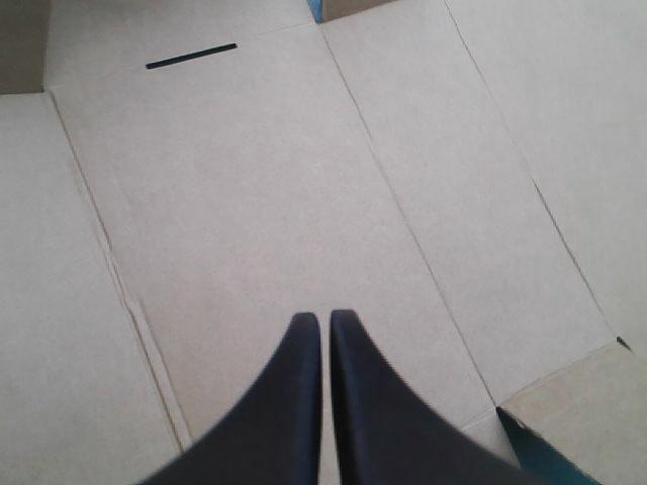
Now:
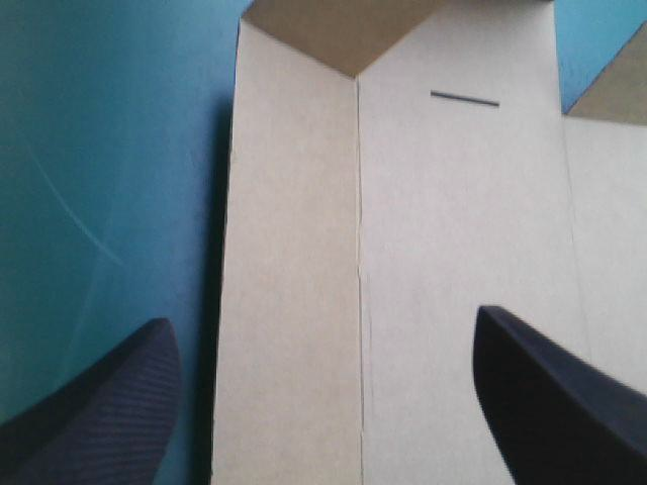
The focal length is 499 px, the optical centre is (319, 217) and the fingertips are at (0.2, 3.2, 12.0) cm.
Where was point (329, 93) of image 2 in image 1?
[7, 122]
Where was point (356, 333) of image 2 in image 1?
[145, 371]
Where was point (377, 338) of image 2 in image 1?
[175, 366]
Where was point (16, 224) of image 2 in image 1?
out of view
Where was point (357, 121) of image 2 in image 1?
[66, 137]
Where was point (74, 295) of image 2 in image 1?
out of view
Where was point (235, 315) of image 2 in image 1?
out of view
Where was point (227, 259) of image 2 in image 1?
out of view
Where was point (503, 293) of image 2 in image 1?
[312, 252]
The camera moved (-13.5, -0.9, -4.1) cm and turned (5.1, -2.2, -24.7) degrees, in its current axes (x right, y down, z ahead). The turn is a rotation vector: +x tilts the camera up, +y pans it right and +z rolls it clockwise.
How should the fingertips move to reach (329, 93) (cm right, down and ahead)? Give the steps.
Match in image 1: (7, 122)
Lens distortion: small
Without the rotation = (7, 122) rotated by (-5.1, 2.2, 24.7) degrees = (95, 56)
Disparity in x = 95 - 329 = -234 px
Pixels from centre = 95 - 319 = -224 px
Depth = (focal length * move right - pixels from centre * move ahead) / disparity = (499 * (-13.5) - (-224) * (-4.1)) / (-234) = (-6736.5 - 918.4) / (-234) = -7654.9 / (-234) = 32.7 cm
Right of the camera = (x - centre x) * depth / focal length = (329 - 319) * 32.7 / 499 = 0.7 cm
Down from the camera = (y - centre y) * depth / focal length = (93 - 217) * 32.7 / 499 = -8.1 cm
Offset = (right, down, depth) - fingertips = (0.7, -8.1, 32.7) - (0.2, 3.2, 12.0) = (0.5, -11.3, 20.7) cm
Would the fingertips close on that exact spot? no
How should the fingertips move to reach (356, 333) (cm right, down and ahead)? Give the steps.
Match in image 1: (145, 371)
Lens distortion: small
Without the rotation = (145, 371) rotated by (-5.1, 2.2, 24.7) degrees = (104, 332)
Disparity in x = 104 - 356 = -252 px
Pixels from centre = 104 - 319 = -215 px
Depth = (focal length * move right - pixels from centre * move ahead) / disparity = (499 * (-13.5) - (-215) * (-4.1)) / (-252) = (-6736.5 - 881.5) / (-252) = -7618 / (-252) = 30.2 cm
Right of the camera = (x - centre x) * depth / focal length = (356 - 319) * 30.2 / 499 = 2.2 cm
Down from the camera = (y - centre y) * depth / focal length = (333 - 217) * 30.2 / 499 = 7.0 cm
Offset = (right, down, depth) - fingertips = (2.2, 7.0, 30.2) - (0.2, 3.2, 12.0) = (2.0, 3.8, 18.2) cm
Would the fingertips close on that exact spot? no
